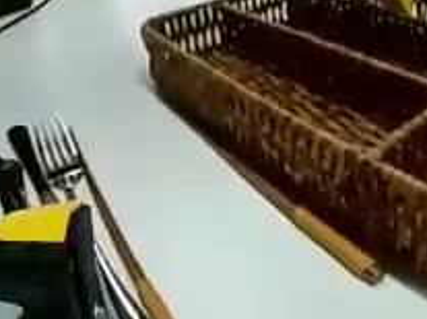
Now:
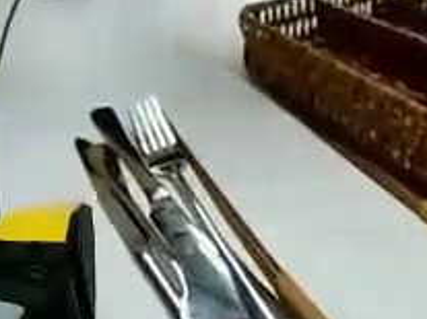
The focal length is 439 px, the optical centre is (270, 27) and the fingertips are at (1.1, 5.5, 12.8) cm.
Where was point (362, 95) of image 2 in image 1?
[236, 103]
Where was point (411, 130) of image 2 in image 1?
[281, 137]
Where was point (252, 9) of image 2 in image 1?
[155, 22]
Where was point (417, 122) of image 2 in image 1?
[283, 129]
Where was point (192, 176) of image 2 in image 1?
[84, 187]
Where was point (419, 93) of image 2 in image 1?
[317, 96]
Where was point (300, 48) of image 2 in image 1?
[185, 58]
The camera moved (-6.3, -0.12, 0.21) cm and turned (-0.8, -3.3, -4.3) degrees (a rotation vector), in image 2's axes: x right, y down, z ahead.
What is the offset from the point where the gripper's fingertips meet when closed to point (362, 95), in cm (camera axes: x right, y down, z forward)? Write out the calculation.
Match in image 1: (236, 103)
Lens distortion: small
With the camera's turn undone = (236, 103) rotated by (0.8, 3.3, 4.3) degrees = (256, 95)
Shift in x = 256 - 362 = -106 px
Pixels from centre = 256 - 270 = -14 px
Depth = (focal length * move right - pixels from centre * move ahead) / shift = (439 * (-6.3) - (-14) * 0.21) / (-106) = (-2765.7 - (-2.94)) / (-106) = -2762.76 / (-106) = 26.1 cm
Right of the camera ~ 5.6 cm
Down from the camera ~ 4.2 cm
Offset = (right, down, depth) - fingertips = (5.6, 4.2, 26.1) - (1.1, 5.5, 12.8) = (4.5, -1.3, 13.3) cm
Between the fingers? no
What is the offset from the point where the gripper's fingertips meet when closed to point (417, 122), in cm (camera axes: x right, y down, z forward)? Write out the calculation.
Match in image 1: (283, 129)
Lens distortion: too large to triangulate
Depth by eye ~ 22.1 cm
Right of the camera ~ 7.9 cm
Down from the camera ~ 5.1 cm
Offset = (right, down, depth) - fingertips = (7.9, 5.1, 22.1) - (1.1, 5.5, 12.8) = (6.8, -0.4, 9.3) cm
Between the fingers? no
